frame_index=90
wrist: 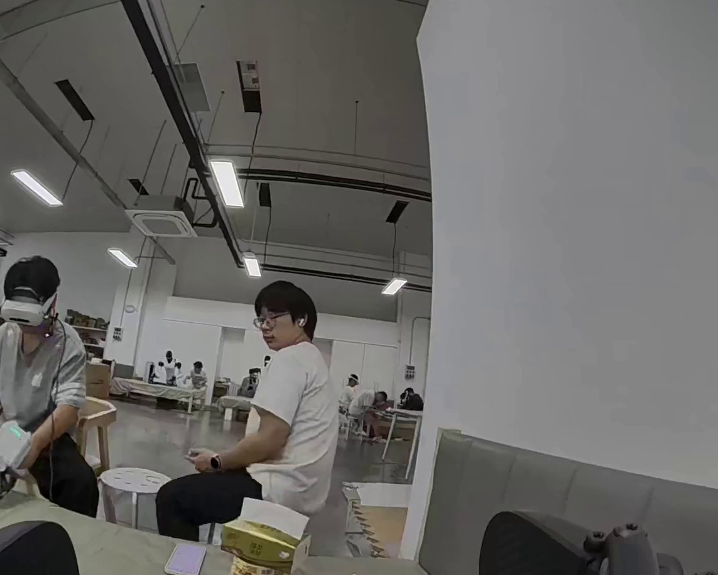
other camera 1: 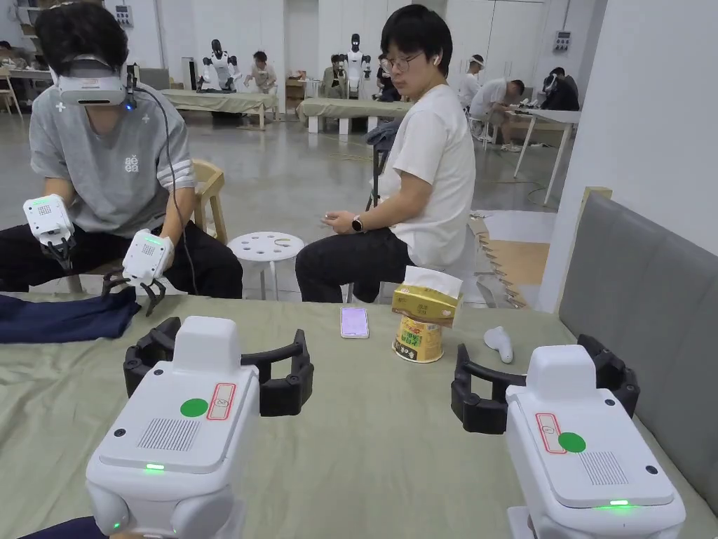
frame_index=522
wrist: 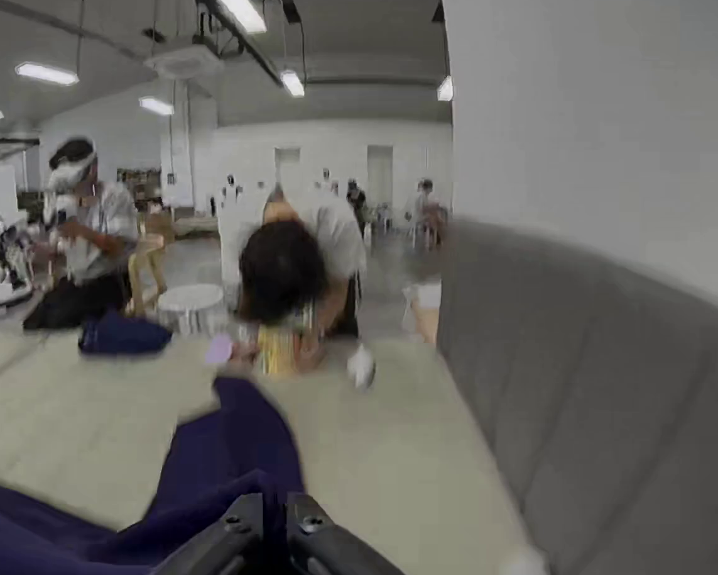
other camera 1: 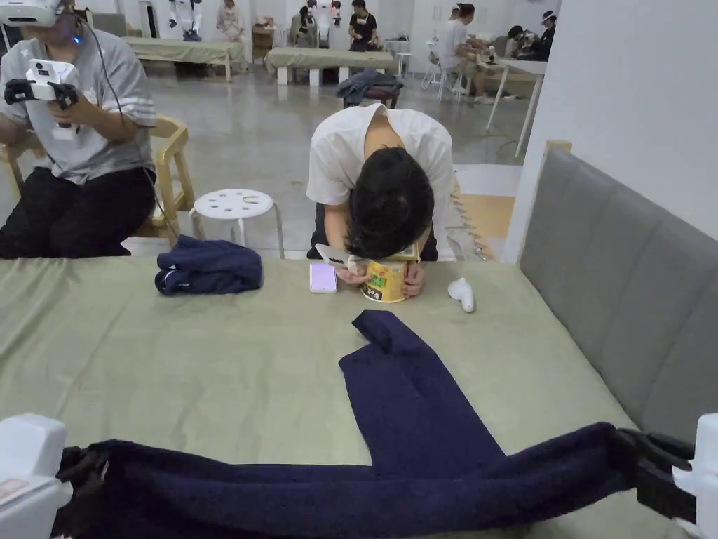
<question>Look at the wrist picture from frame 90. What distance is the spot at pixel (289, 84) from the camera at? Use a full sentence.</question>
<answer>The depth of the spot at pixel (289, 84) is 5.09 meters.</answer>
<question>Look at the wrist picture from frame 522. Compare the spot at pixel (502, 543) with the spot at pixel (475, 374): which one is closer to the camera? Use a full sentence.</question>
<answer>Between the spot at pixel (502, 543) and the spot at pixel (475, 374), the one more in the foreground is the spot at pixel (502, 543).</answer>
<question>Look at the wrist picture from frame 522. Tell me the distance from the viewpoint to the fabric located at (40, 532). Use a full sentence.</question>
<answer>The estimated depth of the fabric located at (40, 532) from the camera is 0.26 meters.</answer>
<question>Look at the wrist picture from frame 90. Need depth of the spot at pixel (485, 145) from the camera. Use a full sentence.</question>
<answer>The estimated depth of the spot at pixel (485, 145) from the camera is 1.17 meters.</answer>
